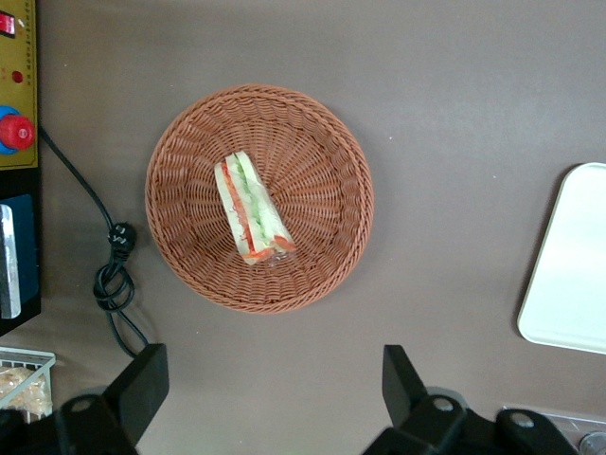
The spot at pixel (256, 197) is 8.2 cm above the table.
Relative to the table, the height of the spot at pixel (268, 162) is 1.5 cm.
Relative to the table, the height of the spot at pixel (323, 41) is 0.0 cm.
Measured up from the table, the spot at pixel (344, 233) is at 2.8 cm.
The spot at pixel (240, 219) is 9.9 cm above the table.
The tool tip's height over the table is 36.8 cm.
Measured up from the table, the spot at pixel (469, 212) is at 0.0 cm.
